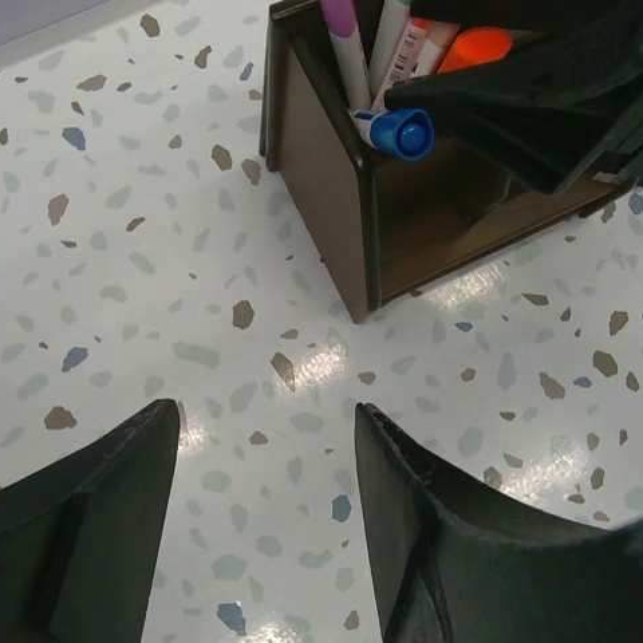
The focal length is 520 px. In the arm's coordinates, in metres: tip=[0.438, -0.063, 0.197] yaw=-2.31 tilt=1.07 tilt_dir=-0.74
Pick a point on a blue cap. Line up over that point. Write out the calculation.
Blue cap: at (402, 133)
Spot straight below the gripper: (276, 432)
Error right in the image ≈ 0.046 m
Error up in the image ≈ 0.098 m
Image right, in the arm's axes = (cos(yaw), sin(yaw)) = (cos(-2.31), sin(-2.31)) = (-0.674, -0.739)
Image up, in the arm's axes = (-sin(yaw), cos(yaw)) = (0.739, -0.674)
Move = error right * image right + error up * image up = 0.046 * (-0.674, -0.739) + 0.098 * (0.739, -0.674) = (0.041, -0.100) m
Target = tip + move = (0.438, -0.063) + (0.041, -0.100) = (0.479, -0.163) m
Distance to move = sqrt(0.041^2 + (-0.100)^2) = 0.108 m
Lined up to begin with (within 0.02 m)? 0.108 >= 0.02, so no
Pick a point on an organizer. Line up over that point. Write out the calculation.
Organizer: at (394, 224)
Spot straight below the gripper: (276, 432)
Error right in the image ≈ 0.068 m
Error up in the image ≈ 0.118 m
Image right, in the arm's axes = (cos(yaw), sin(yaw)) = (cos(-2.31), sin(-2.31)) = (-0.674, -0.739)
Image up, in the arm's axes = (-sin(yaw), cos(yaw)) = (0.739, -0.674)
Move = error right * image right + error up * image up = 0.068 * (-0.674, -0.739) + 0.118 * (0.739, -0.674) = (0.041, -0.130) m
Target = tip + move = (0.438, -0.063) + (0.041, -0.130) = (0.479, -0.193) m
Distance to move = sqrt(0.041^2 + (-0.130)^2) = 0.136 m
Lined up to begin with (within 0.02 m)? 0.136 >= 0.02, so no
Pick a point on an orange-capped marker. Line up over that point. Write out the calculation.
Orange-capped marker: at (480, 46)
Spot straight below the gripper: (276, 432)
Error right in the image ≈ 0.083 m
Error up in the image ≈ 0.148 m
Image right, in the arm's axes = (cos(yaw), sin(yaw)) = (cos(-2.31), sin(-2.31)) = (-0.674, -0.739)
Image up, in the arm's axes = (-sin(yaw), cos(yaw)) = (0.739, -0.674)
Move = error right * image right + error up * image up = 0.083 * (-0.674, -0.739) + 0.148 * (0.739, -0.674) = (0.053, -0.161) m
Target = tip + move = (0.438, -0.063) + (0.053, -0.161) = (0.491, -0.224) m
Distance to move = sqrt(0.053^2 + (-0.161)^2) = 0.169 m
Lined up to begin with (within 0.02 m)? 0.169 >= 0.02, so no
